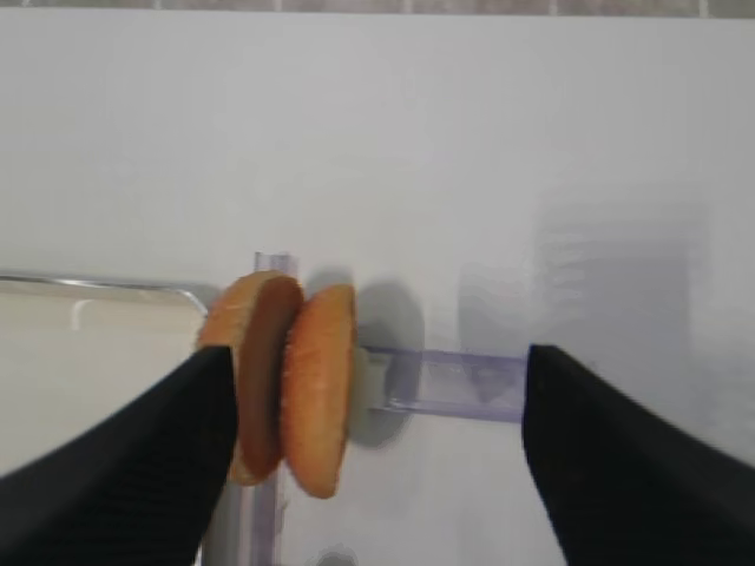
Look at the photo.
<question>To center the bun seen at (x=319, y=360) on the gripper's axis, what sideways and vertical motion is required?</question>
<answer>Left: 2.3 centimeters, down: 5.0 centimeters.</answer>
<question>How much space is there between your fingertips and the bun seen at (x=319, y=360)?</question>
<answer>Roughly 10.8 centimeters.</answer>
